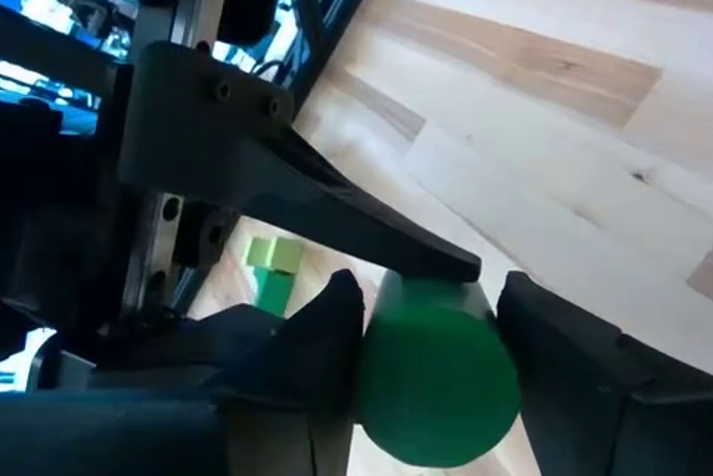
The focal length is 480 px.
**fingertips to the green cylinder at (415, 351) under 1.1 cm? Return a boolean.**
False

